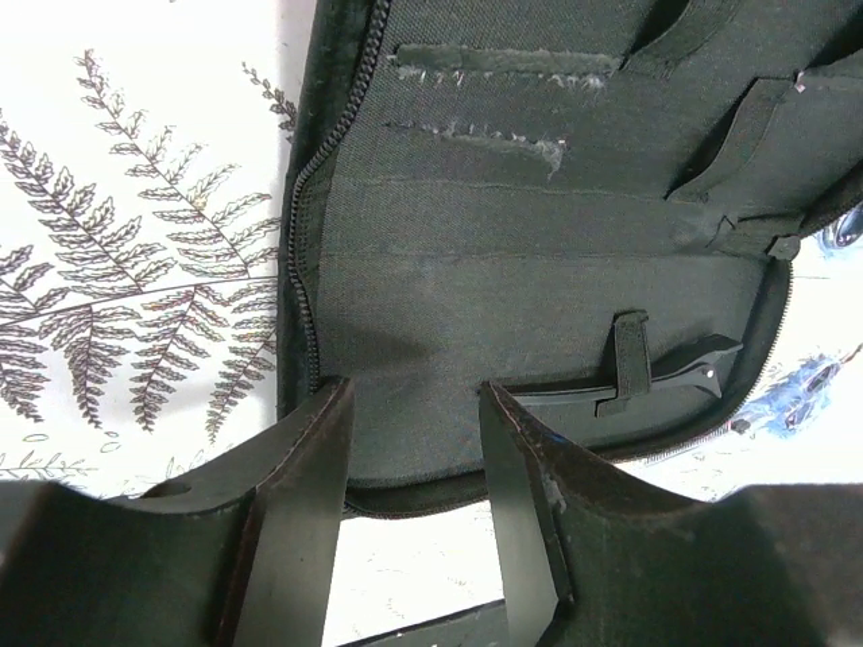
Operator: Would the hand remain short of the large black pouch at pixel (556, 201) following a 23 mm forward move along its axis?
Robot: Yes.
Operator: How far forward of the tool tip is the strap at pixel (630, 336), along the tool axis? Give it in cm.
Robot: In the pointing direction, the distance still to close between the jaws and the strap at pixel (630, 336) is 4.3 cm.
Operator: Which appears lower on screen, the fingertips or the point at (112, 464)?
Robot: The point at (112, 464) is lower in the shot.
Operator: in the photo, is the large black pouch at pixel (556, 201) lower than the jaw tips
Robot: No.
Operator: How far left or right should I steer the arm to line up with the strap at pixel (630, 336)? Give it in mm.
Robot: The TCP must translate sideways to align with the strap at pixel (630, 336), by 80 mm right.
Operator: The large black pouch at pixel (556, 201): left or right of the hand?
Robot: To bring the tool in line with the large black pouch at pixel (556, 201), nudge it right.
